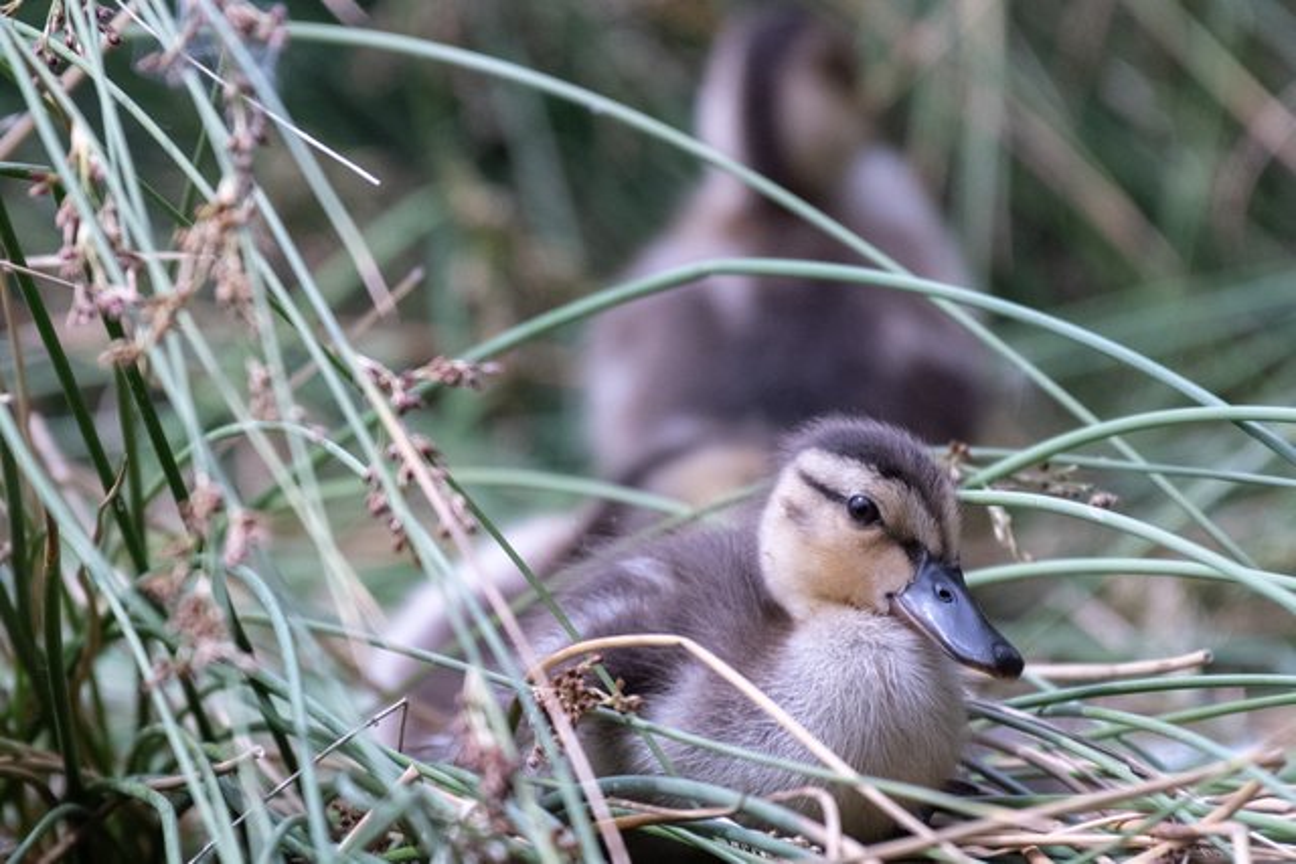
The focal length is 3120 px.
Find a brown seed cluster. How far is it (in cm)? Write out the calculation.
Position in the image: (424, 375)
Opposite edges: (369, 379), (499, 371)
Apparent size = √((499 - 369)² + (379 - 371)²) = 130 px
Actual size ≈ 2.0 cm
Depth = focal length · actual size / apparent size = 3120 · 2.0 / 130 = 48.0 cm
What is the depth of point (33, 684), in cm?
54.6
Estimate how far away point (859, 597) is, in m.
0.56
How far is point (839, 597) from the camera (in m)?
0.57
